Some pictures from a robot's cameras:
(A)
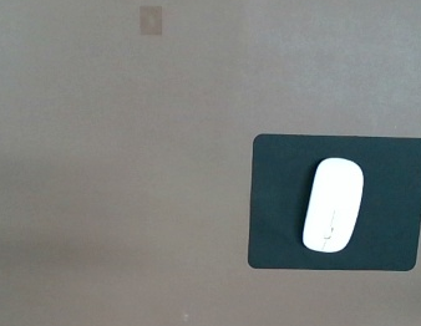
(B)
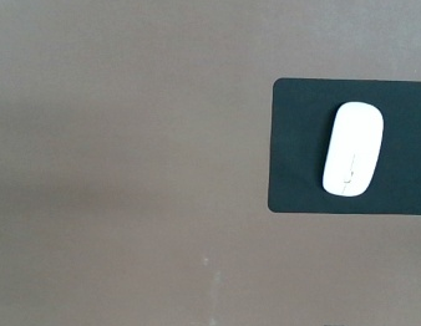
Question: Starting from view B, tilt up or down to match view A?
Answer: up

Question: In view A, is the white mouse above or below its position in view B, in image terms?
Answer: below

